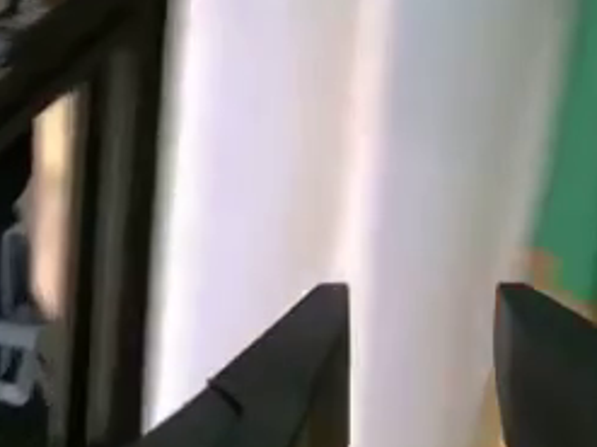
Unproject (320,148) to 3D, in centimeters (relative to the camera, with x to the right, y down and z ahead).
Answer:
(0.5, -1.6, 17.0)

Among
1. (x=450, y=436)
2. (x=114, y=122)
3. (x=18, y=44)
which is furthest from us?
(x=114, y=122)

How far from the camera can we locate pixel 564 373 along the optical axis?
0.256 ft

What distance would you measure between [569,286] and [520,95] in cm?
3.2

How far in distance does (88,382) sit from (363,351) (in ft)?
0.860

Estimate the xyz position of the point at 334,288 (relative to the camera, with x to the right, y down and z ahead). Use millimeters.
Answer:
(5, 8, 98)

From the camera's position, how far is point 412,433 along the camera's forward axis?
158 mm

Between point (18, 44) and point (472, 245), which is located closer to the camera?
point (472, 245)

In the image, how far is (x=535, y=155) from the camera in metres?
0.128

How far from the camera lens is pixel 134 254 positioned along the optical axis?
0.340 meters

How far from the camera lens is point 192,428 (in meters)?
0.065

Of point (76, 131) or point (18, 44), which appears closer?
point (18, 44)

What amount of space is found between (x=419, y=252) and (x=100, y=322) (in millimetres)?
252

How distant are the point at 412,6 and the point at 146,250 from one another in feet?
0.752

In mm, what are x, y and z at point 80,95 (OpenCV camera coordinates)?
(-91, -54, 336)

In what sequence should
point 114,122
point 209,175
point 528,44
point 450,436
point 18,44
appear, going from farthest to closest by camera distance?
point 114,122, point 18,44, point 209,175, point 450,436, point 528,44

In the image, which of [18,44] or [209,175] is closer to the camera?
[209,175]

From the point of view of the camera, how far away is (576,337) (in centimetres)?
8.1

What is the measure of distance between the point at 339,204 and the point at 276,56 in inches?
1.34

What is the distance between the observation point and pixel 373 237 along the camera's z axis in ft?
0.486

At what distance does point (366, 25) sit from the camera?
5.78 inches

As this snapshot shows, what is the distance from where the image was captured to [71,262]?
386 mm

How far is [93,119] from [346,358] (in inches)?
10.93
